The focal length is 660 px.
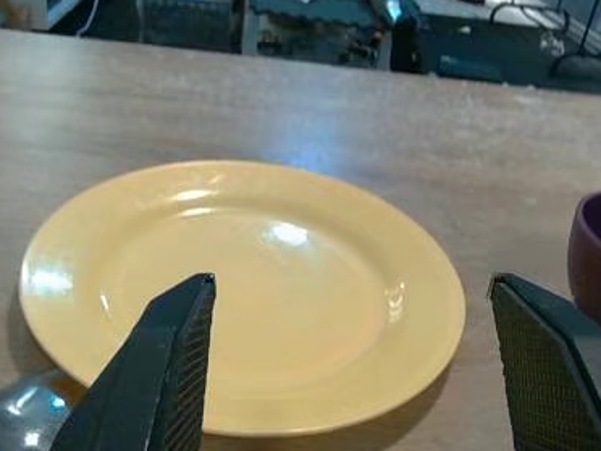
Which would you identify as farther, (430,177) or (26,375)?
(430,177)

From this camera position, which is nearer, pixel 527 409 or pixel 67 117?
pixel 527 409

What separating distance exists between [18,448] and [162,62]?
448 mm

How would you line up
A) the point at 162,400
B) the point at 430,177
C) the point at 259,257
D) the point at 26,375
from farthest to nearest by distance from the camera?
the point at 430,177 > the point at 259,257 > the point at 26,375 > the point at 162,400

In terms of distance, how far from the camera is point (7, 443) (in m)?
0.219

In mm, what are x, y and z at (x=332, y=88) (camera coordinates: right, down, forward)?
(28, -126, 602)

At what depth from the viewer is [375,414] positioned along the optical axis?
0.245 meters

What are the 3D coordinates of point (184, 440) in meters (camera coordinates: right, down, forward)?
(-0.014, 0.026, 0.081)

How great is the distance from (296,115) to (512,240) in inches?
8.39

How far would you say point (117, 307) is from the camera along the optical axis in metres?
0.283

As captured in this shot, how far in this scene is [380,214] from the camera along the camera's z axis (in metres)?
0.379

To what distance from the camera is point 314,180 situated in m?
0.402

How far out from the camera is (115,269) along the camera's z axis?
1.002 ft

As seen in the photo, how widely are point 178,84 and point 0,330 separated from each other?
326mm

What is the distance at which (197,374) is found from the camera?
0.299 ft

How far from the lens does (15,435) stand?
0.222 metres

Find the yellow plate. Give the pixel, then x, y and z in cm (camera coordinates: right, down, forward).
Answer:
(243, 286), at (-2.8, 2.9, 31.4)
